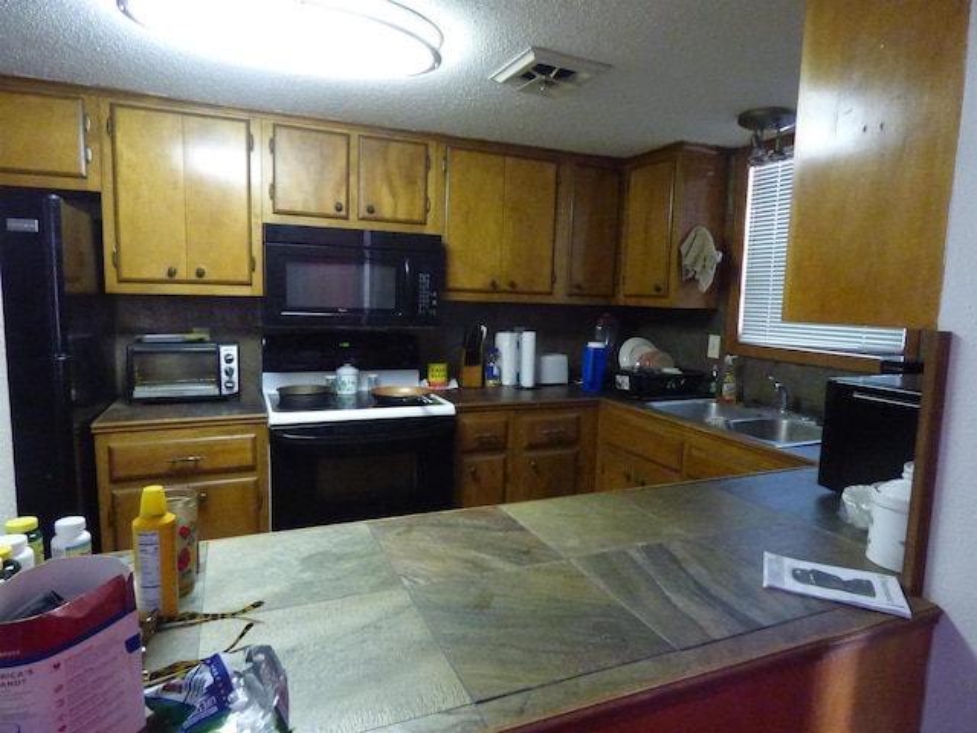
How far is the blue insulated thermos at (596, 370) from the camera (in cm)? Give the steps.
Opposite edges: (596, 341), (593, 393)
Real span across the line of sight ≈ 27.8 cm
Span in pixels = √((596 - 593)² + (393 - 341)²) = 52 px
Focal length ≈ 590 px
Depth = focal length · real span / span in pixels = 590 · 27.8 / 52 = 315.4 cm
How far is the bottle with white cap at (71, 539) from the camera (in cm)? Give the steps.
Opposite edges: (71, 515), (71, 556)
Real span across the line of sight ≈ 5.8 cm
Span in pixels = 556 - 515 = 41 px
Depth = focal length · real span / span in pixels = 590 · 5.8 / 41 = 83.5 cm
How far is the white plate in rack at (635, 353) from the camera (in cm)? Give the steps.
Opposite edges: (618, 350), (657, 350)
Real span across the line of sight ≈ 22.4 cm
Span in pixels = 657 - 618 = 39 px
Depth = focal length · real span / span in pixels = 590 · 22.4 / 39 = 338.9 cm
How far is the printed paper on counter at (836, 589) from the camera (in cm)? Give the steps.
Opposite edges: (762, 567), (906, 599)
Real span across the line of sight ≈ 25.3 cm
Span in pixels = √((906 - 762)² + (599 - 567)²) = 148 px
Depth = focal length · real span / span in pixels = 590 · 25.3 / 148 = 100.9 cm
